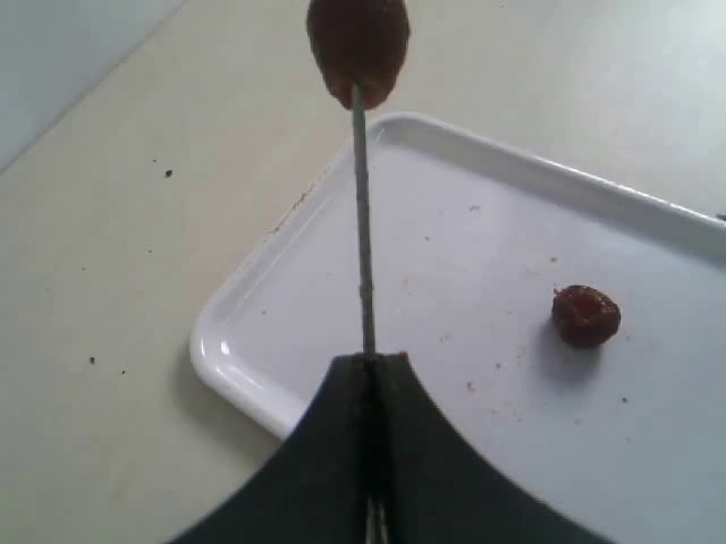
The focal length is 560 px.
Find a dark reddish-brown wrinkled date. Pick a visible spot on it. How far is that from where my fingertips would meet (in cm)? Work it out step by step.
Where the fingertips would meet: at (368, 395), depth: about 12.0 cm
Dark reddish-brown wrinkled date: at (585, 316), depth: about 23.7 cm
Ahead = object depth - fingertip depth = 23.7 - 12.0 = 11.7 cm
Right of the fingertips: about 9.3 cm
Down from the fingertips: about -0.2 cm
Straight-line distance = sqrt(ahead^2 + right^2 + down^2) = sqrt(11.7^2 + 9.3^2 + (-0.2)^2) = 14.9 cm
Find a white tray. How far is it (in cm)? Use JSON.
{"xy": [610, 433], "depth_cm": 22.9}
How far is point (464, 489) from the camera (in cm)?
6.9
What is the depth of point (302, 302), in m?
0.284
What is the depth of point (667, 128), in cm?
32.1
